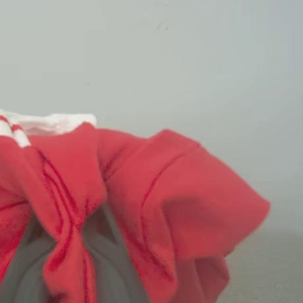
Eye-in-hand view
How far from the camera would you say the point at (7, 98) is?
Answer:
about 51.4 cm
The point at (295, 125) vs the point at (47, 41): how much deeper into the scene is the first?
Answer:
about 9.9 cm
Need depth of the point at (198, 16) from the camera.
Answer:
about 51.2 cm
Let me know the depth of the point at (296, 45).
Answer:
about 54.7 cm
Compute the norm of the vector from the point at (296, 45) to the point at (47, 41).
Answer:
about 38.2 cm
